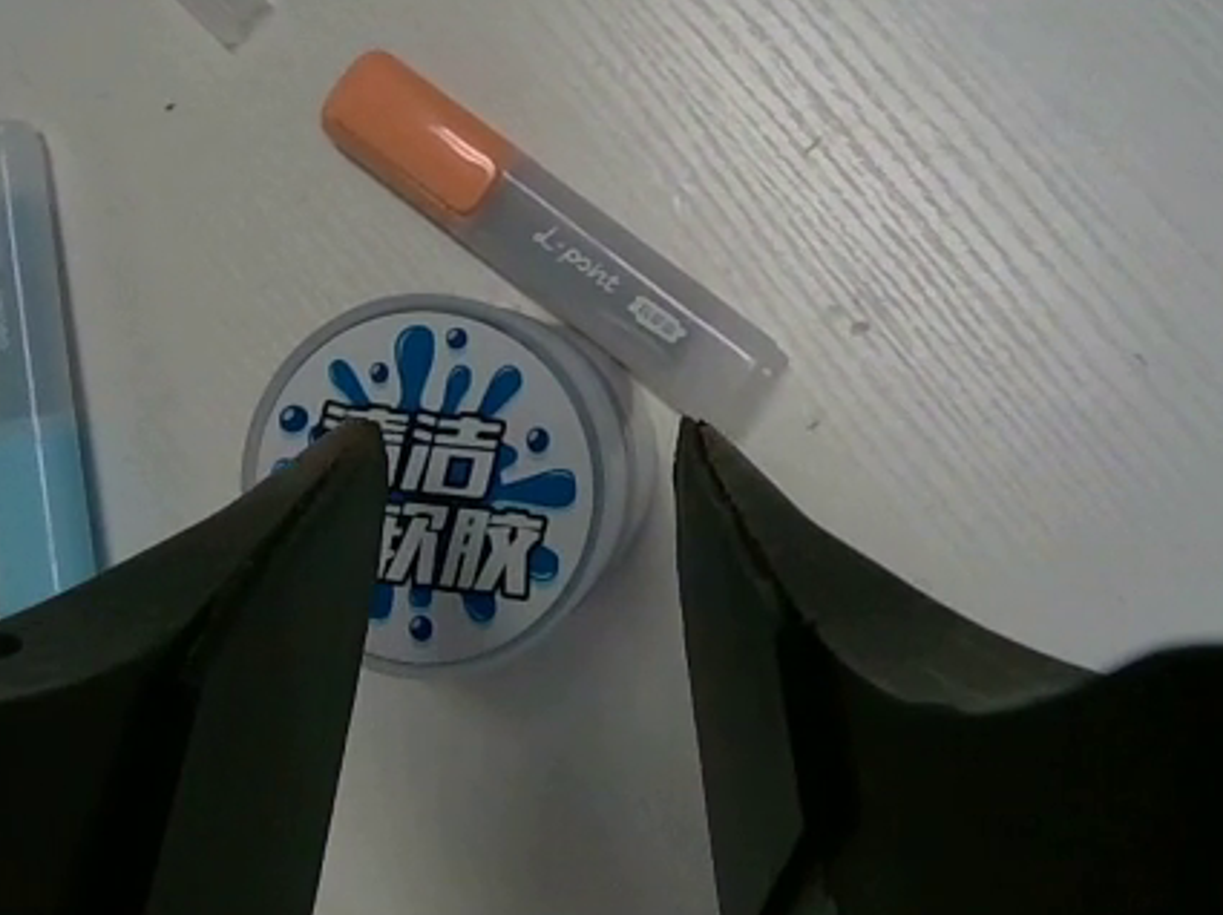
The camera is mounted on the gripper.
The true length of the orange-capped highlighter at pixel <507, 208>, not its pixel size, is 12 cm.
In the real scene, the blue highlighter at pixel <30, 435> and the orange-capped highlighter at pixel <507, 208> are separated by 12 cm, point to point.
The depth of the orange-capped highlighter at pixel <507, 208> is 24 cm.
